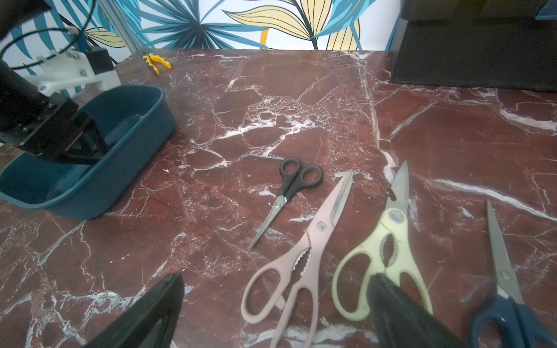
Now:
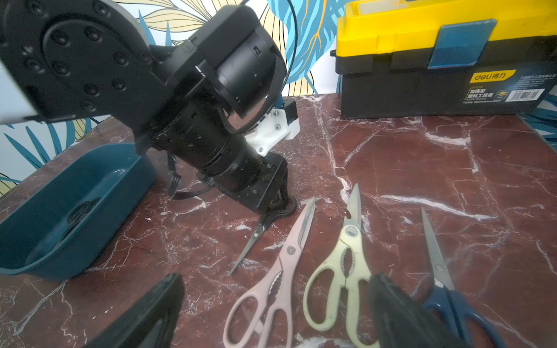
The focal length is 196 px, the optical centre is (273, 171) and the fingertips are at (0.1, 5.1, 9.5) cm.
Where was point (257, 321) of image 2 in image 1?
[279, 297]
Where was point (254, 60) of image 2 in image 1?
out of view
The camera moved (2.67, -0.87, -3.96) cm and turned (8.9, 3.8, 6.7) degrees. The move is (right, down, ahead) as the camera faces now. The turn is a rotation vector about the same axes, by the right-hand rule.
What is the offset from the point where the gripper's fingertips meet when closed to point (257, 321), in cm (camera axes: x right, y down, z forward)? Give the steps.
Match in image 1: (279, 297)
Lens distortion: small
With the camera's turn undone = (279, 297) rotated by (-8.9, -3.8, -6.7) degrees = (284, 344)
Disparity in x = 284 - 257 = 27 px
Pixels from centre = 284 - 273 = 11 px
Depth = (focal length * move right - pixels from centre * move ahead) / disparity = (196 * 2.67 - 11 * (-3.96)) / 27 = (523.32 - (-43.56)) / 27 = 566.88 / 27 = 21.0 cm
Right of the camera: about -1.7 cm
Down from the camera: about 15.1 cm
From the fingertips = (right, down, depth) - fingertips = (-1.7, 15.1, 21.0) - (0.1, 5.1, 9.5) = (-1.8, 10.0, 11.5) cm
Would closing now pinch that exact spot? no
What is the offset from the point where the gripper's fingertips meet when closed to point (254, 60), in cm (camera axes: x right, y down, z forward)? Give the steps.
Match in image 1: out of view, so can't triangulate
Estimated depth: about 15.7 cm
Right of the camera: about -1.6 cm
Down from the camera: about -8.3 cm
From the fingertips = (right, down, depth) - fingertips = (-1.6, -8.3, 15.7) - (0.1, 5.1, 9.5) = (-1.7, -13.4, 6.2) cm
Would closing now pinch that exact spot? no
